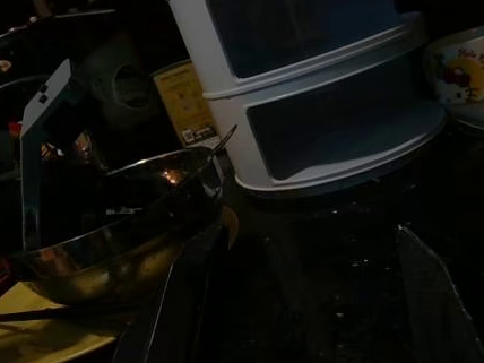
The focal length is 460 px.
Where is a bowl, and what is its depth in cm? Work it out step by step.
Pixel: (121, 262)
Edges: (52, 299), (215, 159)
Span in pixels = √((215 − 52)² + (299 − 159)²) = 215 px
Actual span ≈ 13.7 cm
Depth = focal length × actual span ÷ span in pixels = 460 × 13.7 ÷ 215 = 29.3 cm
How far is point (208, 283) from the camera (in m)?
0.080
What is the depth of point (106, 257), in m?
0.267
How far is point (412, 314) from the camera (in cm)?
9.8
